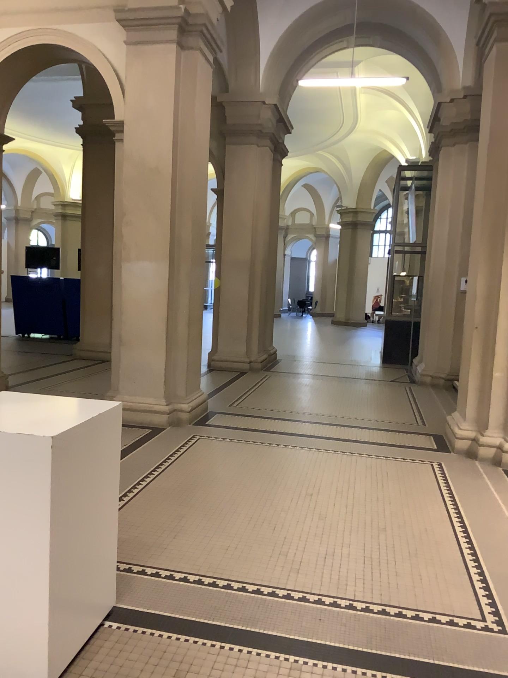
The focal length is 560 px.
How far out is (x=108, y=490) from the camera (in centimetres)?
250

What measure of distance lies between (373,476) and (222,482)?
1251 mm

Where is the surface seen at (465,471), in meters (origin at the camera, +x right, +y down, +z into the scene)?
(1.82, 1.20, 4.83)

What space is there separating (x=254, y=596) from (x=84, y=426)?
4.21ft

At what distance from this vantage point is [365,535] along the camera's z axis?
356 centimetres

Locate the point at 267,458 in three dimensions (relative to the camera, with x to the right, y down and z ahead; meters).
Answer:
(0.13, 1.11, 4.97)

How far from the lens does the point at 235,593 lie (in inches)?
112

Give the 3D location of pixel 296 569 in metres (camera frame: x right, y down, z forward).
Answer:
(0.24, 1.30, 3.09)

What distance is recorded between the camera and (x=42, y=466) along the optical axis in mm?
2010

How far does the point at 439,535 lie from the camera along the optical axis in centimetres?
362

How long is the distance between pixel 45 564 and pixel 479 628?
1991mm

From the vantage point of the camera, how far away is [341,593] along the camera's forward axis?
9.44ft

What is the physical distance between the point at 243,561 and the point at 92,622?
950 mm

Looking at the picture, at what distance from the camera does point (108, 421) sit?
249 cm

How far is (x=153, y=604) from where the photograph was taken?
107 inches

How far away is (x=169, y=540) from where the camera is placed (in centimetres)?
335
